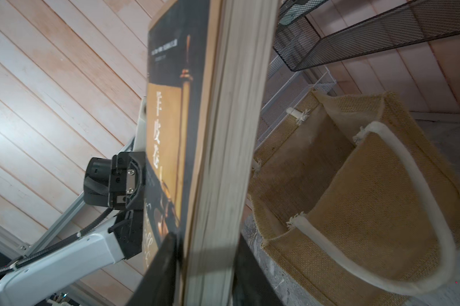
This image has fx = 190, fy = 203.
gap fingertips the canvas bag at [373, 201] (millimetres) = 277
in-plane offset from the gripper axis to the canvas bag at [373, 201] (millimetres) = right: 222; down: 104
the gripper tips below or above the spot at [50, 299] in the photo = above
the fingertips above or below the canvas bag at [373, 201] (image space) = below
